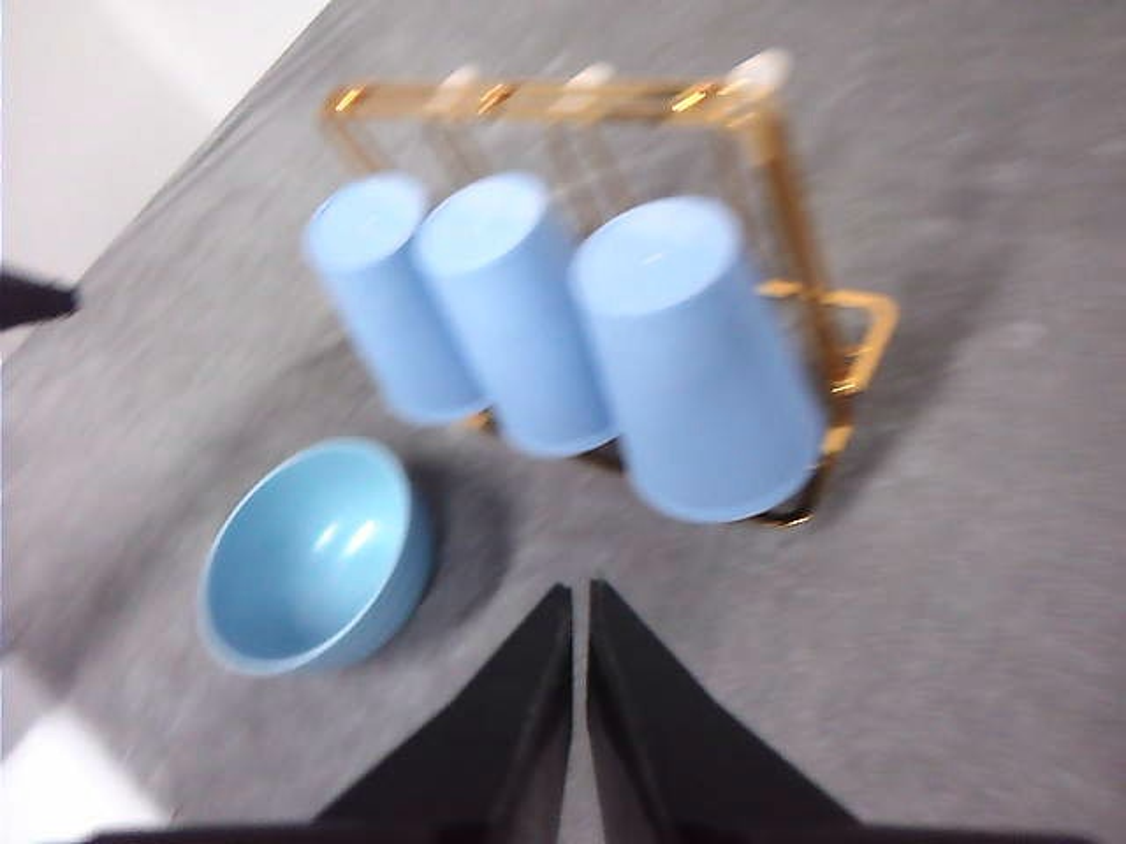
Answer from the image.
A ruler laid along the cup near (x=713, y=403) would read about 12 centimetres.
